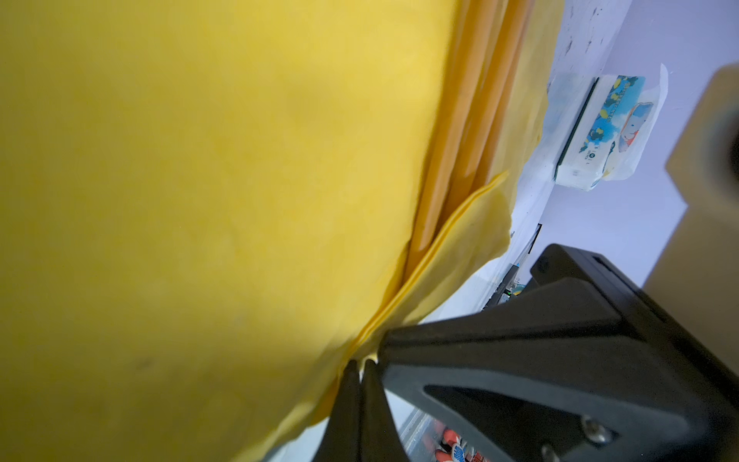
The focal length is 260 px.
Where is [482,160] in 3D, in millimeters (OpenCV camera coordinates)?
(42, -22, 92)

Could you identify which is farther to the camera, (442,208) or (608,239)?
(608,239)

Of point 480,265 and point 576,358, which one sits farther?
point 480,265

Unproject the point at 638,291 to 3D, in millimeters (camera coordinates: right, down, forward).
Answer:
(111, 24, 104)

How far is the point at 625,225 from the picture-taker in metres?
0.518

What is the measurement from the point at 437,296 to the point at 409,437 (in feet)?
0.740

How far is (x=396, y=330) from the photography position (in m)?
0.092

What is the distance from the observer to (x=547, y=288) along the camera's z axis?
9.8cm

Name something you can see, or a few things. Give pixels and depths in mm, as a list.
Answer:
- napkin (200, 200): 38 mm
- tissue pack (603, 132): 376 mm

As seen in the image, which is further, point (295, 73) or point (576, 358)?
point (576, 358)

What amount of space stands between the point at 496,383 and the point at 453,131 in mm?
71

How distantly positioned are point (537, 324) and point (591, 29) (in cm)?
26.9

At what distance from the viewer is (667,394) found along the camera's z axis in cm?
6.7

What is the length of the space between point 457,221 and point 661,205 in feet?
2.126

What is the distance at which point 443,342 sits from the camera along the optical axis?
8.8 centimetres

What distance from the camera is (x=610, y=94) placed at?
14.95 inches

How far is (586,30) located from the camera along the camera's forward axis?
0.683ft

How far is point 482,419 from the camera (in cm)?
9.6
